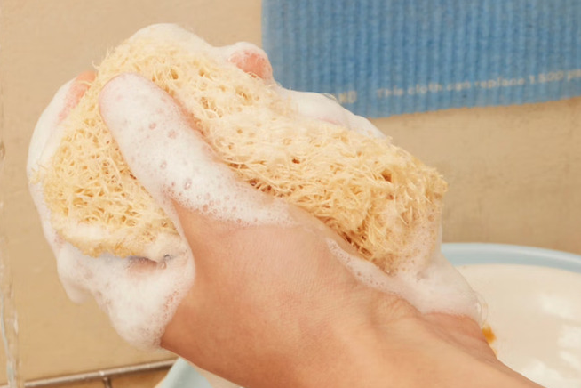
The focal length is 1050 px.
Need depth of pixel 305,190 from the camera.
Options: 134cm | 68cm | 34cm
34cm
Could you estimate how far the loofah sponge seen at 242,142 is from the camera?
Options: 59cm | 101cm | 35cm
35cm
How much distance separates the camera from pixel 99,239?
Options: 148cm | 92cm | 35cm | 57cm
35cm
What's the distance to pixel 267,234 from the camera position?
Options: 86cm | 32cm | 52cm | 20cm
32cm
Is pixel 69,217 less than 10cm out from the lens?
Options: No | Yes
No
